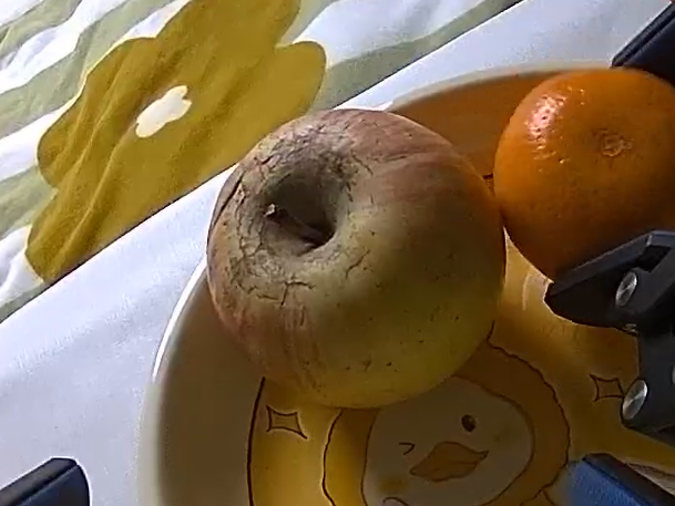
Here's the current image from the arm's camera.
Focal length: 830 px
Would you say the apple is wider than 4.6 cm?
=> Yes.
How far does the apple lie from the point of view of this shot?
=> 17.5 cm.
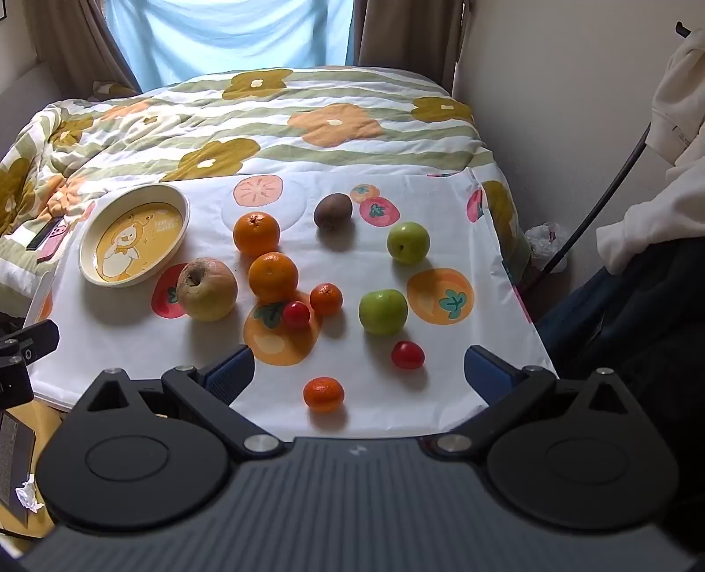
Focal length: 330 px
Would you say the kiwi is wider than 10 cm?
=> No.
How far does the flowered duvet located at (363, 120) lie from the point of view of this shot?
=> 97.8 cm.
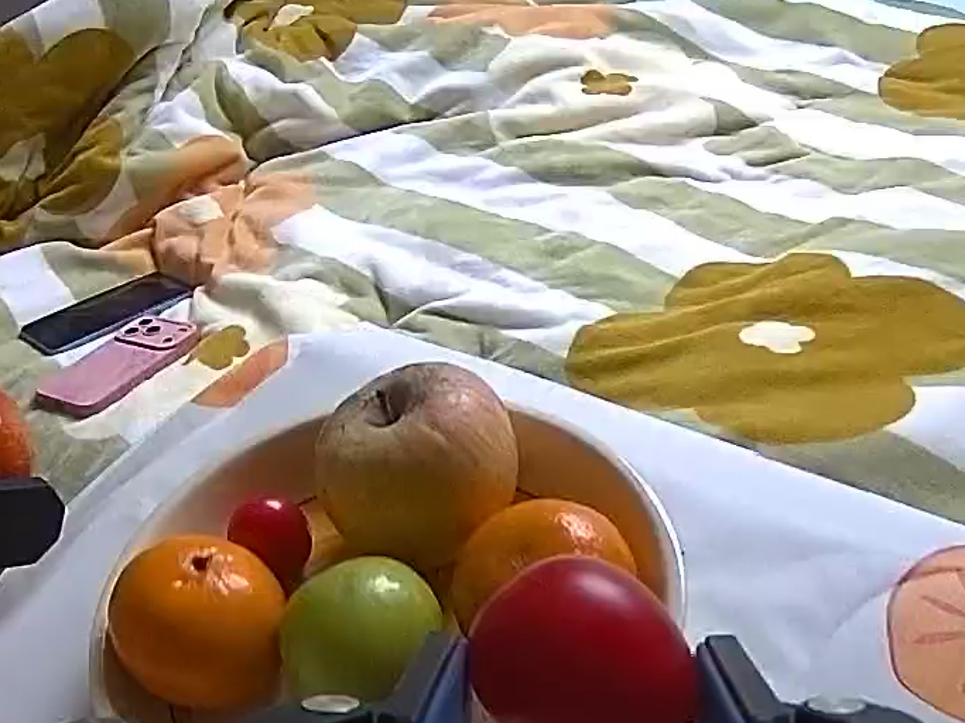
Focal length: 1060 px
How far does the glossy red fruit located at (579, 660) lie from the point of view of this shot?
=> 13.3 cm.
